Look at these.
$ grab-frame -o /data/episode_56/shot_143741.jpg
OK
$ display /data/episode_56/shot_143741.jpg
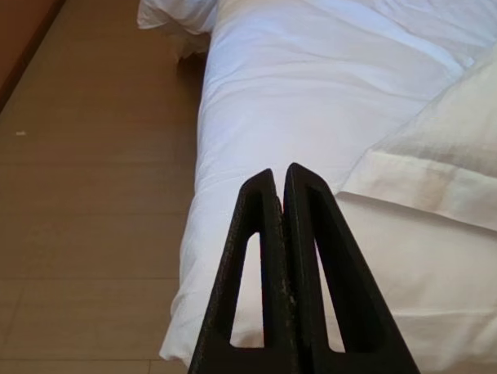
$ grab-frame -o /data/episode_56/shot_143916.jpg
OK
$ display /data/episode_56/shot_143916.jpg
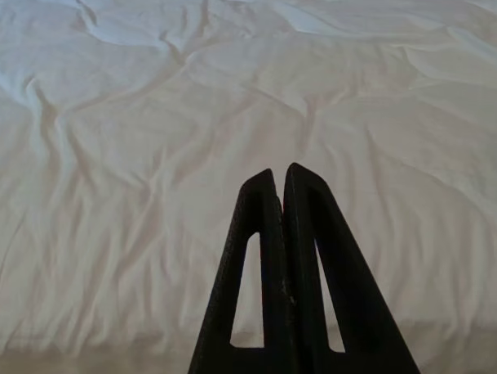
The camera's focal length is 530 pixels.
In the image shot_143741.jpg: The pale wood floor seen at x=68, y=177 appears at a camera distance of 1.44 meters.
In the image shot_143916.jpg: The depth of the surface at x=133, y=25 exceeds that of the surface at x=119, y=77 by 0.11 meters.
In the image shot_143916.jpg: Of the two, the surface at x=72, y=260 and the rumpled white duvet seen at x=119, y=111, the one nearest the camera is the surface at x=72, y=260.
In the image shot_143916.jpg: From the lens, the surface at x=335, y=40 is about 0.74 meters away.
